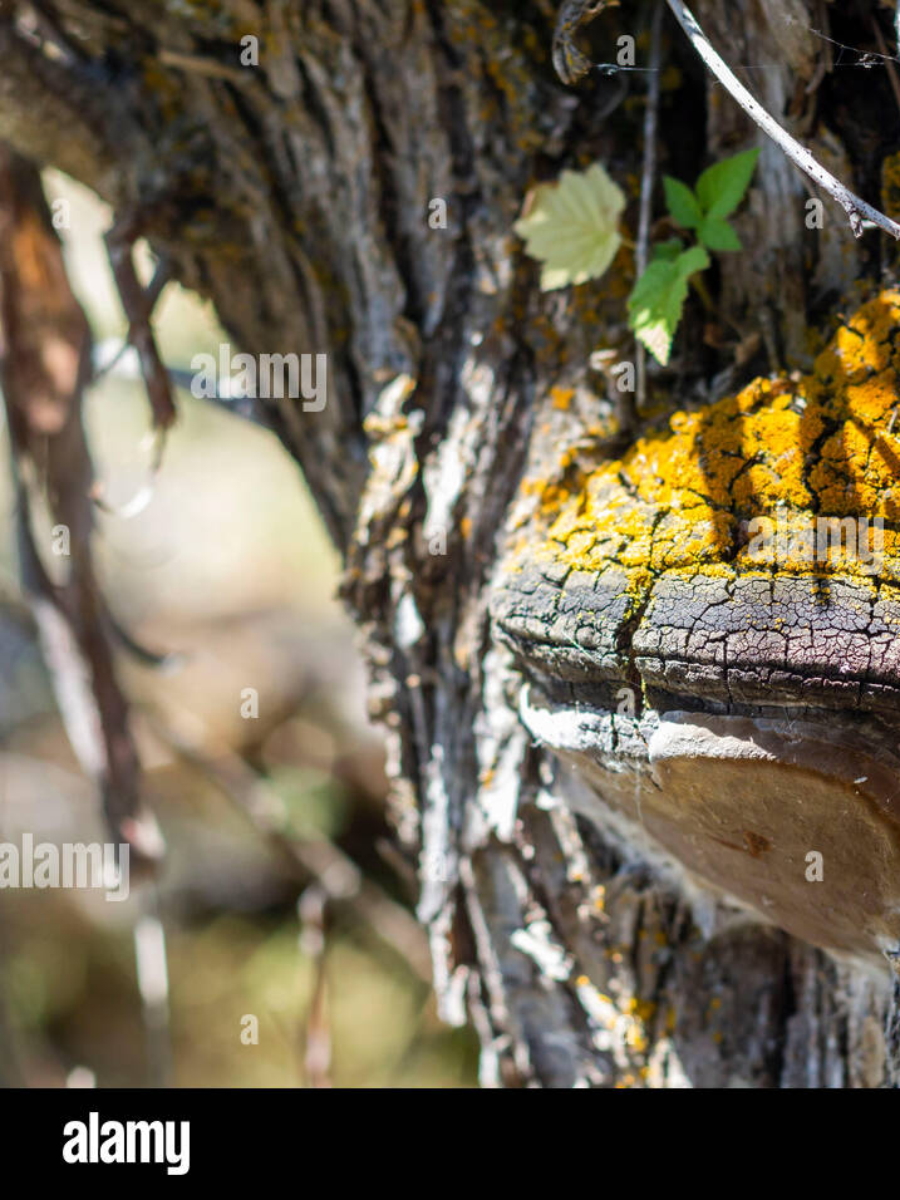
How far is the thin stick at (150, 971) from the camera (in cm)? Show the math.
Edge pixels: (146, 881), (160, 1086)
True size: about 6.7 cm
Size in pixels = sqrt((160 - 146)^2 + (1086 - 881)^2) = 205 px
Focal length: about 3510 px
Distance = focal length * true size / size in pixels = 3510 * 6.7 / 205 = 114.7 cm
